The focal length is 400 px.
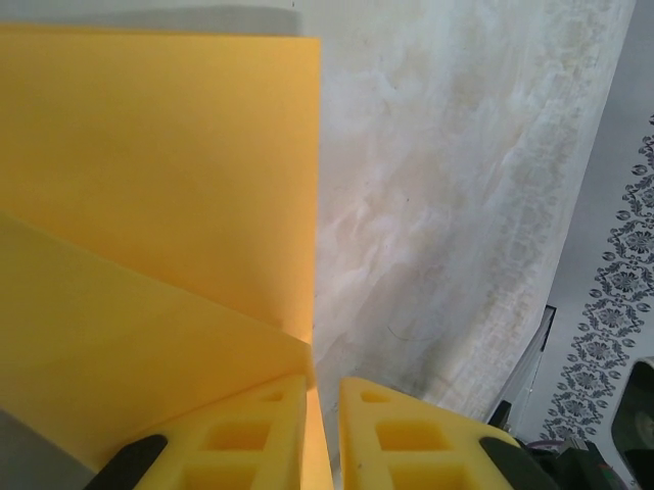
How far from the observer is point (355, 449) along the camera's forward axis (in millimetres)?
62

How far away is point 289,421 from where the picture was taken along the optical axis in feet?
0.226

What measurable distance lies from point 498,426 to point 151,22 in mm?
508

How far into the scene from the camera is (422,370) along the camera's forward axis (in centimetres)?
20.1

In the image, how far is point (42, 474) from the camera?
0.202ft

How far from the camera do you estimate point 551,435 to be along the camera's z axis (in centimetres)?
70.1

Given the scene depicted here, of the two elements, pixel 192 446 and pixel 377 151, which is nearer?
pixel 192 446

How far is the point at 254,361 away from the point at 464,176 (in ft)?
0.419

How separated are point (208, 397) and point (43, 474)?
2.6 centimetres

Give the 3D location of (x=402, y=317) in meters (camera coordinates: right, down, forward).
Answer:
(0.033, 0.028, 0.161)

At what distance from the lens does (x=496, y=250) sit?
9.55 inches

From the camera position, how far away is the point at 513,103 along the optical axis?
0.620 ft

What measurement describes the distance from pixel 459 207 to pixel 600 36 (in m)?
0.237

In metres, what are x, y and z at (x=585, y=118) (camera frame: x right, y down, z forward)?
(0.231, -0.113, 0.347)

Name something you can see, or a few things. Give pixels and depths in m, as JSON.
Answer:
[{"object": "folded paper", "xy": [153, 184], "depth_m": 0.055}]

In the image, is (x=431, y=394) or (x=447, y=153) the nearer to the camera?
(x=447, y=153)

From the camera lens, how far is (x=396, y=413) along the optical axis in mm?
71

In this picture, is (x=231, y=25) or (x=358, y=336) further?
(x=358, y=336)
